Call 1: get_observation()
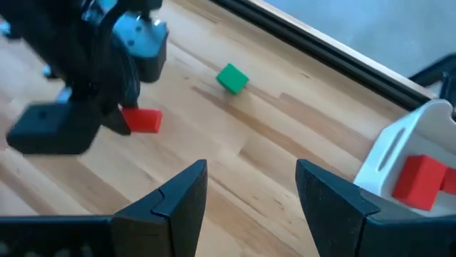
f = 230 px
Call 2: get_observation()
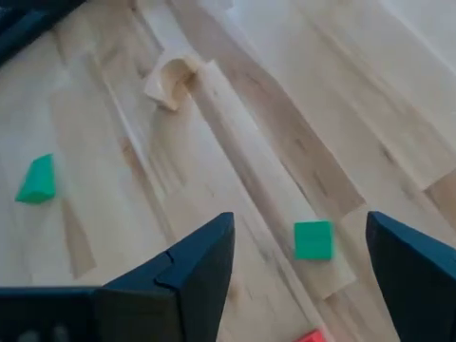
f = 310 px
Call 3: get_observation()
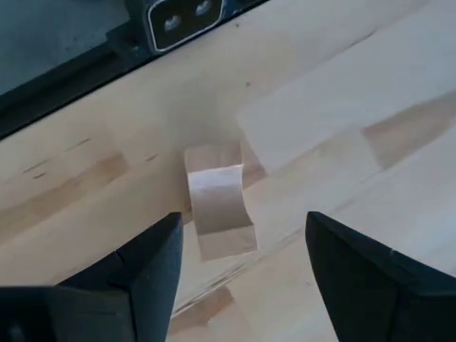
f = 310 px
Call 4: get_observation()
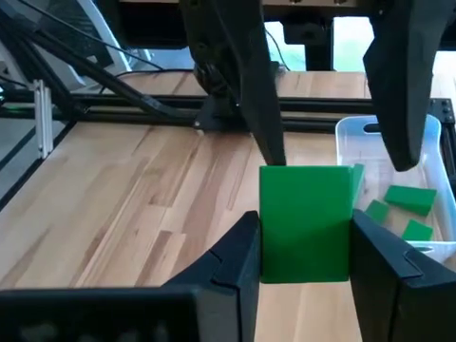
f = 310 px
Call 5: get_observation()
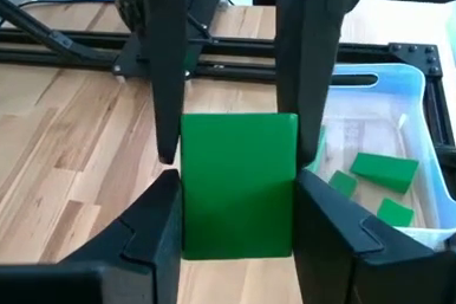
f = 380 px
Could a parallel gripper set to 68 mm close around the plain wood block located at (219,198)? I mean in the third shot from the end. yes
